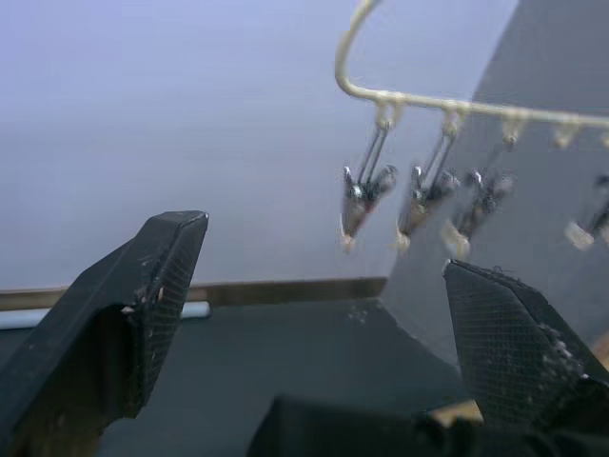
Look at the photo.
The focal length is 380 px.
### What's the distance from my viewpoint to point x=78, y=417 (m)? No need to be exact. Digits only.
0.07

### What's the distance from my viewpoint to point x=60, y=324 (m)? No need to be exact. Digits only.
0.06

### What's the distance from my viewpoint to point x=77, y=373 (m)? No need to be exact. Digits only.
0.07

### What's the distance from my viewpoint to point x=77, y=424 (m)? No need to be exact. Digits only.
0.07

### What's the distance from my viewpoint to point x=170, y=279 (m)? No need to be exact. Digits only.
0.07

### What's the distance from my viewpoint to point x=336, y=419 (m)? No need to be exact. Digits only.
0.05

